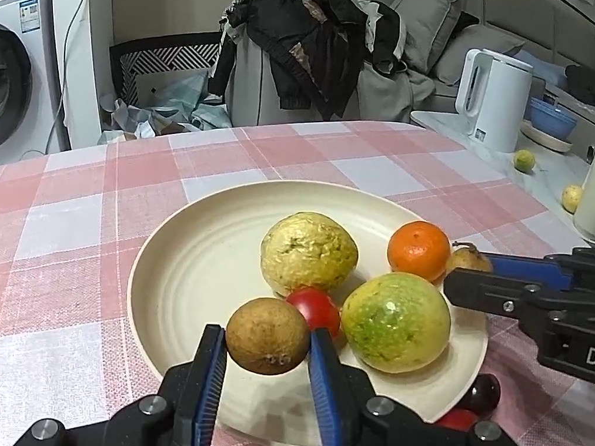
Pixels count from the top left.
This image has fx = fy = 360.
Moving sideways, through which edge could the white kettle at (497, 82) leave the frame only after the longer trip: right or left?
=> Left
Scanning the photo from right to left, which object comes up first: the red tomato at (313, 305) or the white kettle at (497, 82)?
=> The white kettle
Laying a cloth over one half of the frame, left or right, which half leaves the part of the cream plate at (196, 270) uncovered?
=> Right
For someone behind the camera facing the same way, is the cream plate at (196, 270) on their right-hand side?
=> No
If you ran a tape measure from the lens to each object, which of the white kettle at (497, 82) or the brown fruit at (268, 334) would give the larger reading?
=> The white kettle
